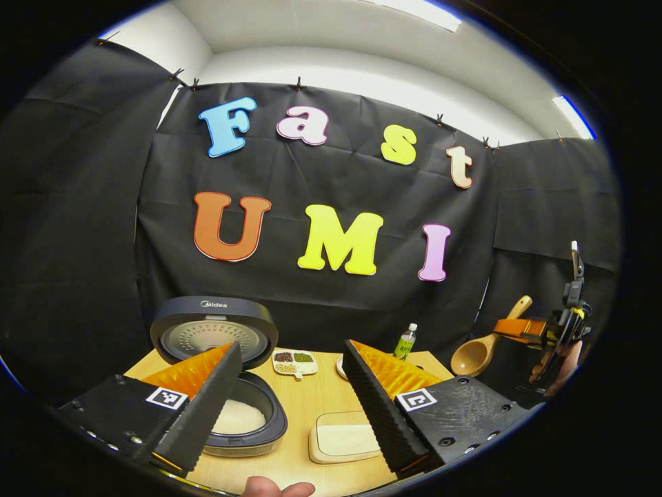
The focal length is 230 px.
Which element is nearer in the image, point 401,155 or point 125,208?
point 125,208

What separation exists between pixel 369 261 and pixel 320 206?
33.4cm

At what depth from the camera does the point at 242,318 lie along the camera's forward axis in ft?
0.937

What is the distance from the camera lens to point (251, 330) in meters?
0.329

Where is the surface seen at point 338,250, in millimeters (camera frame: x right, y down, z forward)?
(31, 11, 910)

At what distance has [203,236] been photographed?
2.558 ft

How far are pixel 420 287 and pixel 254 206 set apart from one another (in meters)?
0.831

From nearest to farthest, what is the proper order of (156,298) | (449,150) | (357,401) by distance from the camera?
(357,401)
(156,298)
(449,150)

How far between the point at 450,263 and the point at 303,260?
0.693 meters

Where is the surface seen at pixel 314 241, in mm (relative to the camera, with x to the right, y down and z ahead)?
(-65, -33, 890)

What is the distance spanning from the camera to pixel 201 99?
707 mm

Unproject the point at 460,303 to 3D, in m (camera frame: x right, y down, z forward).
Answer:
(0.656, 0.298, 0.931)

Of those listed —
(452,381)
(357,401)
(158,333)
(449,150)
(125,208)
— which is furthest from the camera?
(449,150)

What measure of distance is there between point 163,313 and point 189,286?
63.2 cm

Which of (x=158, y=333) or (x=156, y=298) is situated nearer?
(x=158, y=333)

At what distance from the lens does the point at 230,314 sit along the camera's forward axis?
27.2 cm

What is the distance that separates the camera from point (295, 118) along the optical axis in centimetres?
83.0

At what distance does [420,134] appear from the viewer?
37.07 inches

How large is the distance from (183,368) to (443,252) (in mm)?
1058

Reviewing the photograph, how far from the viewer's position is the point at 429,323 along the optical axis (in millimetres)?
947

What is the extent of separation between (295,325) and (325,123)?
1024 millimetres

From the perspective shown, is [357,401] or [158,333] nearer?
[158,333]

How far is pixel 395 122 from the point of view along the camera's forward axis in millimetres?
918
